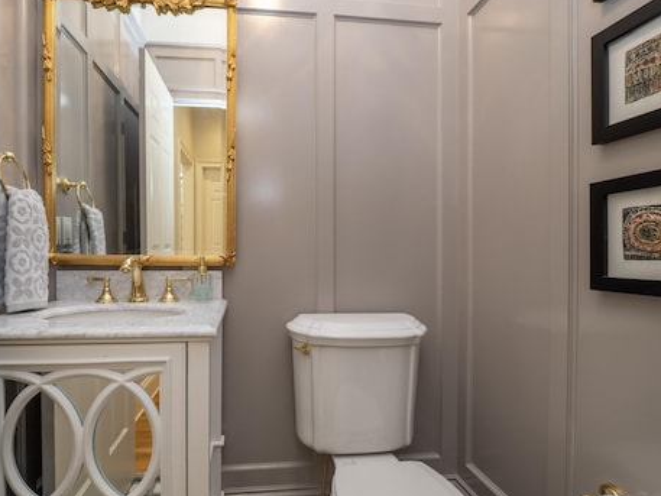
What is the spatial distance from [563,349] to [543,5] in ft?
3.21

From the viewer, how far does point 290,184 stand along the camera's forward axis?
5.31 ft

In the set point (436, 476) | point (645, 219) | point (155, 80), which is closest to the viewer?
point (645, 219)

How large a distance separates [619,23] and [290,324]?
1205mm

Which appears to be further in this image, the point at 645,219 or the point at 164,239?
the point at 164,239

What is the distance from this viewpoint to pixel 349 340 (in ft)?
4.58

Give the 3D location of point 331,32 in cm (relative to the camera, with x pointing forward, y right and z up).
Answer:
(163, 0, 81)

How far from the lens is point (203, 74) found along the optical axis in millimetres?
1536

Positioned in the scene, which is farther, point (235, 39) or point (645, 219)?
point (235, 39)

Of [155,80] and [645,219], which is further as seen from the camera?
[155,80]

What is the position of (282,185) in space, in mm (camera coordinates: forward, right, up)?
(1612, -184, 233)

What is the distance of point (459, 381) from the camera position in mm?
1735

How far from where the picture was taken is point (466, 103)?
5.60 feet

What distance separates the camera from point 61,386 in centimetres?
93

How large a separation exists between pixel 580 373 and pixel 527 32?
1.00 metres

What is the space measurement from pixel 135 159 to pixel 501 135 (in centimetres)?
127

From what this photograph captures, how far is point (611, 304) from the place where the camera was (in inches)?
42.9

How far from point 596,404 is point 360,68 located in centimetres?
131

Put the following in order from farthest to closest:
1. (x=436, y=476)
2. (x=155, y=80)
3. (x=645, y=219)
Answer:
(x=155, y=80) → (x=436, y=476) → (x=645, y=219)

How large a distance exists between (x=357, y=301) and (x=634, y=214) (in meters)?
0.90

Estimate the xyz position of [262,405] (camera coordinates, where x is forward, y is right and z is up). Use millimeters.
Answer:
(1605, -259, -588)

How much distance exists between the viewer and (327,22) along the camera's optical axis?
1.62 metres

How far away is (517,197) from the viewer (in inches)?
56.3
